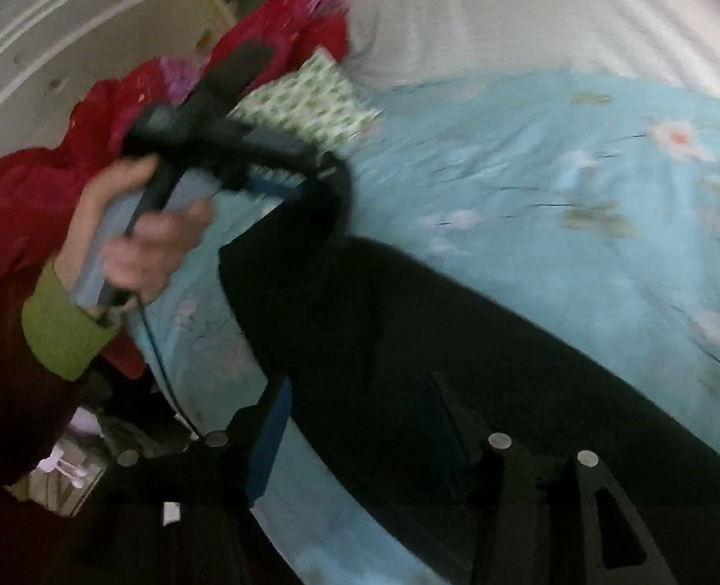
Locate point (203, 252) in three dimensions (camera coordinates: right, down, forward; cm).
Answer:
(-28.2, -7.3, 51.7)

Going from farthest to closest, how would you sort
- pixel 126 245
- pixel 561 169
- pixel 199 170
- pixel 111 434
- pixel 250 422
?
1. pixel 111 434
2. pixel 561 169
3. pixel 199 170
4. pixel 126 245
5. pixel 250 422

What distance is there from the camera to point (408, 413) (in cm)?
17.3

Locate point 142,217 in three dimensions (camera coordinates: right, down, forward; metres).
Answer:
(-0.136, -0.048, 0.160)

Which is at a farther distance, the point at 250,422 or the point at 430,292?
the point at 430,292

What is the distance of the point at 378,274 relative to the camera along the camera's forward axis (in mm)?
252

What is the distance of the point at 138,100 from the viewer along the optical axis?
0.423 meters

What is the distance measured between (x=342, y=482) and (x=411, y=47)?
745 millimetres

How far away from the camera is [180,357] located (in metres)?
0.349

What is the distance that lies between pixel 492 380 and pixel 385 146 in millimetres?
461

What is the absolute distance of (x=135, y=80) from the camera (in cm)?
42.0

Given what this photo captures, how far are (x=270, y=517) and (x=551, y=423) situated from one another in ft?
0.601

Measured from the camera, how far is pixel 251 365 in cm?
27.6

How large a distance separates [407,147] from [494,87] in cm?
21.2

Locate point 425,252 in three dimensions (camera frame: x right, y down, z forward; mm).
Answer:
(61, -38, 290)

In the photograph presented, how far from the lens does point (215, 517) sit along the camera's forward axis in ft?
0.165

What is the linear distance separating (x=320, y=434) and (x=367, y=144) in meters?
0.520

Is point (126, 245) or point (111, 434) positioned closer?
point (126, 245)

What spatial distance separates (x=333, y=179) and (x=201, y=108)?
113 mm

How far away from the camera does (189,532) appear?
0.146 ft

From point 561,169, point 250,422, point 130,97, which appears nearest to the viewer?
point 250,422

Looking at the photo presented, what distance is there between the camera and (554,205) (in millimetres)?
250
